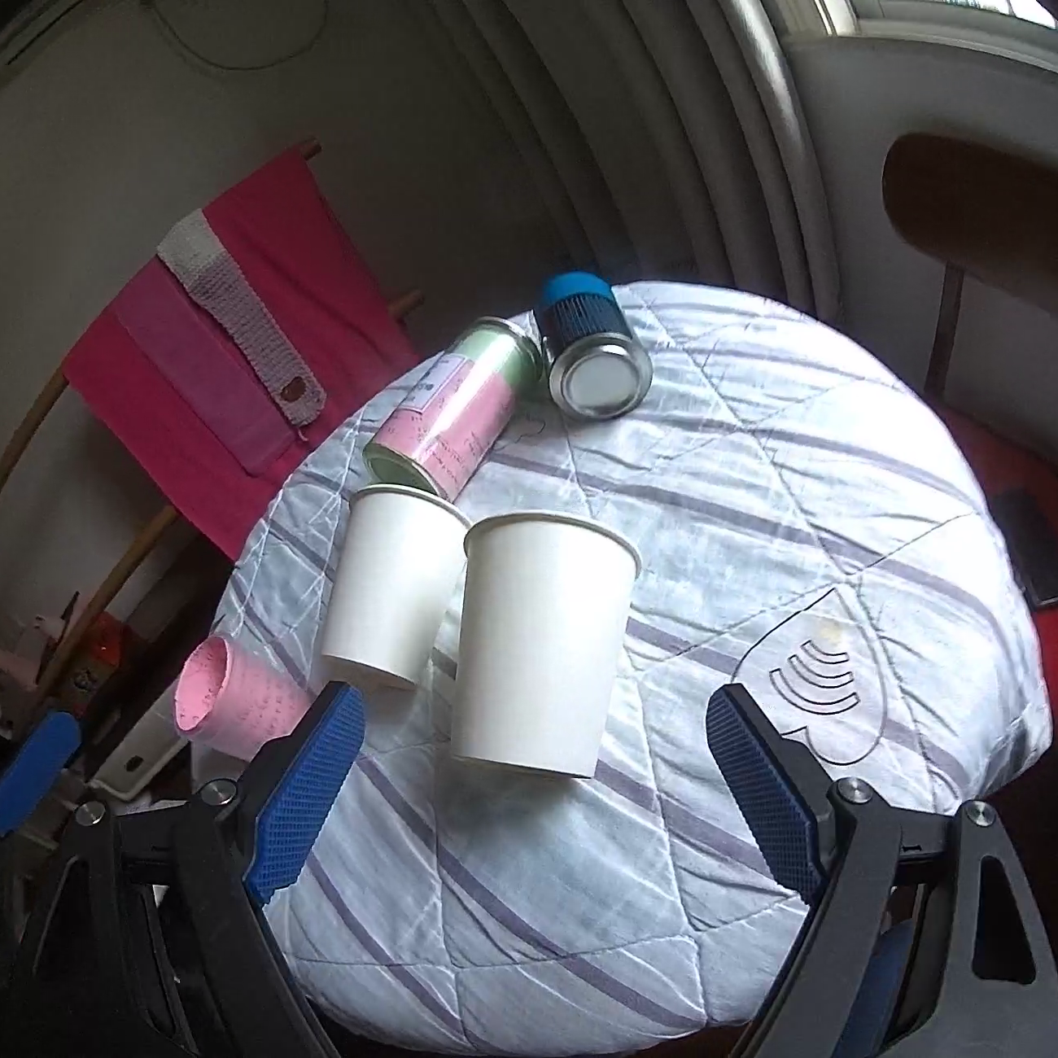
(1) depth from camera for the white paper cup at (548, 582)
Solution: 17.2 centimeters.
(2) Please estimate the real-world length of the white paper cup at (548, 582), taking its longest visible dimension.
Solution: 8.7 centimeters.
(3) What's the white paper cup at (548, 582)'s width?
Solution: 5.8 centimeters.
